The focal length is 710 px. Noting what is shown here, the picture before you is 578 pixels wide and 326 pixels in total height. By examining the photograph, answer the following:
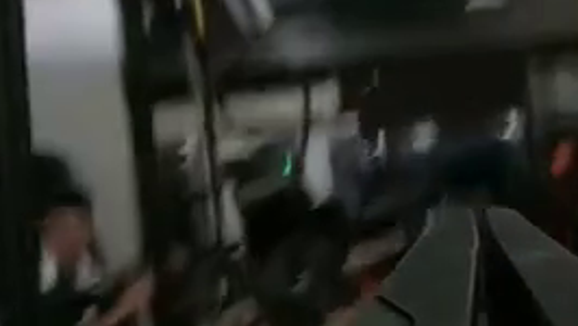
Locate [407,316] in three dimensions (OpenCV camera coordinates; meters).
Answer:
(0.012, 0.015, 0.071)

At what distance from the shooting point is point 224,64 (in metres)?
4.031

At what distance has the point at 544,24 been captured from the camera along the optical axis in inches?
154.65

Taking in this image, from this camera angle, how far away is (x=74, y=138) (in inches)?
124.93

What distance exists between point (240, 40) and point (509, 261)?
13.308 feet

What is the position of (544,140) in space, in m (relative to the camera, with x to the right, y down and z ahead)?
(1.446, -0.126, 3.874)

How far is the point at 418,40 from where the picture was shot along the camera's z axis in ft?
13.230

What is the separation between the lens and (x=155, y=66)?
3.669 metres

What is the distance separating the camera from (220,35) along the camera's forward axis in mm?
4032

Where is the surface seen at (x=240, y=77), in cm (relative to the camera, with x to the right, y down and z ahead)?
(-25.2, -47.6, 404.5)

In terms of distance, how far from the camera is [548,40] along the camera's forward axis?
3.917 metres

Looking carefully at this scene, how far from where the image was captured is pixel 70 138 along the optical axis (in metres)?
3.162

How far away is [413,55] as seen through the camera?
402.7 centimetres

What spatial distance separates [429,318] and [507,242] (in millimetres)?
24
